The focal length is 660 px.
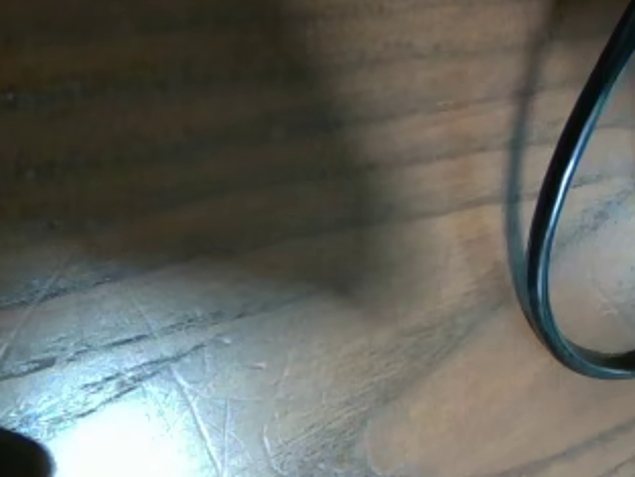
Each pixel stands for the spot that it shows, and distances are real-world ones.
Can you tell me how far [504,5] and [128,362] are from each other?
8.6cm

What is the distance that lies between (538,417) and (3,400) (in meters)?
0.121

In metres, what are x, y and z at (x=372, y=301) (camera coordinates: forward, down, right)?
(0.118, 0.011, 0.010)

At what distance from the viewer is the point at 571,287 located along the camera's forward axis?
15.0 cm

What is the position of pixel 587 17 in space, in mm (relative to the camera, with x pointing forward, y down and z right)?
(129, -42, 51)

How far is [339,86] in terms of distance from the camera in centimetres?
10.3

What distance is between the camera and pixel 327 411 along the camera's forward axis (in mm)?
120

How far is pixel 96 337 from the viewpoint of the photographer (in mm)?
92

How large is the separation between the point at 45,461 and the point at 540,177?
10.4cm

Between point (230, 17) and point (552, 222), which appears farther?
point (552, 222)

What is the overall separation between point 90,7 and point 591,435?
159mm

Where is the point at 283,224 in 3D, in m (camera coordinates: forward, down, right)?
(0.104, -0.002, -0.005)

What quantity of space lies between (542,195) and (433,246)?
0.023 metres

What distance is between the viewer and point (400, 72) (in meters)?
0.108

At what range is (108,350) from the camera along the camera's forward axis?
9.3 cm

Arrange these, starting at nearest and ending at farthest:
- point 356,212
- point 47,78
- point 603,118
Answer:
point 47,78
point 356,212
point 603,118

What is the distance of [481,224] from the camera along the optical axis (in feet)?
0.421

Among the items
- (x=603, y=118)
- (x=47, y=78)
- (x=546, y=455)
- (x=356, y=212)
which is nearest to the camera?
(x=47, y=78)

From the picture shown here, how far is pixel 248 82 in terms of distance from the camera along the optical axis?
95mm

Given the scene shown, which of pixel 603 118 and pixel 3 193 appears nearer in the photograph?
pixel 3 193

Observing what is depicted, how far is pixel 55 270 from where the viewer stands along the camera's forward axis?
87 millimetres

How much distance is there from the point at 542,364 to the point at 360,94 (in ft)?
0.274
